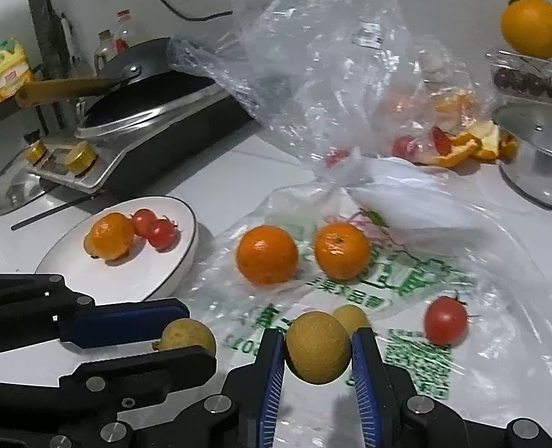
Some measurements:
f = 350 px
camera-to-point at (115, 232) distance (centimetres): 29.0
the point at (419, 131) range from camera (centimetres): 33.5
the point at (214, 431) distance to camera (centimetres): 7.0
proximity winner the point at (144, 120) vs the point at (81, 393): point at (81, 393)
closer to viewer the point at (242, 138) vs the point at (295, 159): point at (295, 159)
